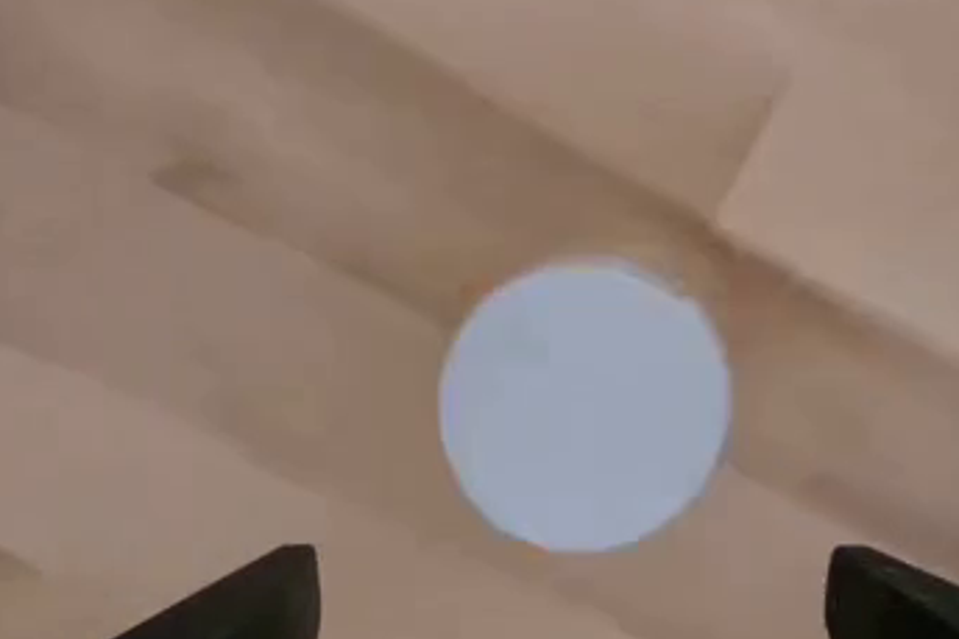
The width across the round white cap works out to 4.4 cm.
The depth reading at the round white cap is 13.7 cm.
